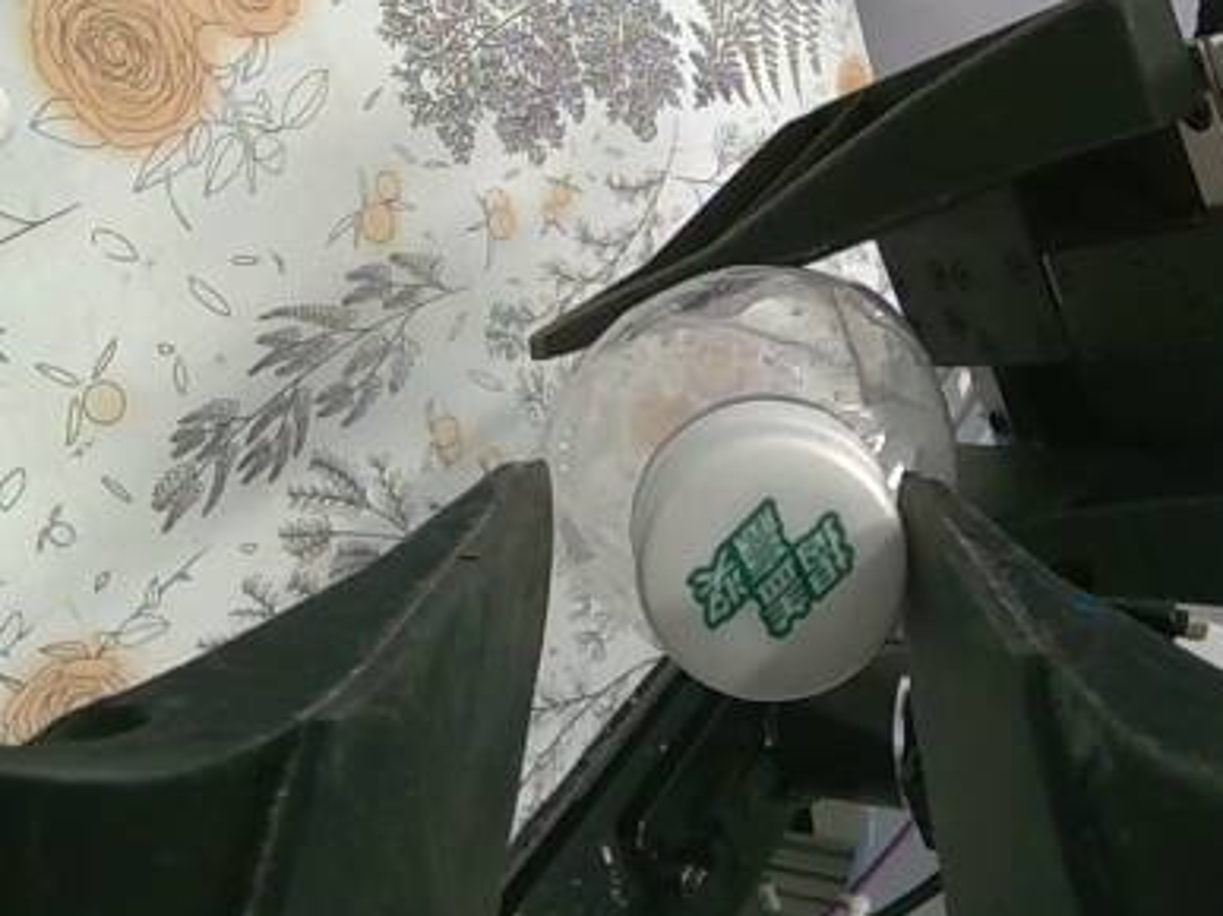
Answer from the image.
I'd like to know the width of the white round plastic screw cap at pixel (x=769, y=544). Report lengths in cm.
That'd be about 2.8 centimeters.

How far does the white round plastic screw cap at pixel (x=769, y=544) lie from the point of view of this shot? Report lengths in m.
That's 0.128 meters.

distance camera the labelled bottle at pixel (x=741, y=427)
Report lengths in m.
0.131 meters.

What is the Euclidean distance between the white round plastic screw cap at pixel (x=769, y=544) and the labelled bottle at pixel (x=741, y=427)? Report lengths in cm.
1.3 centimeters

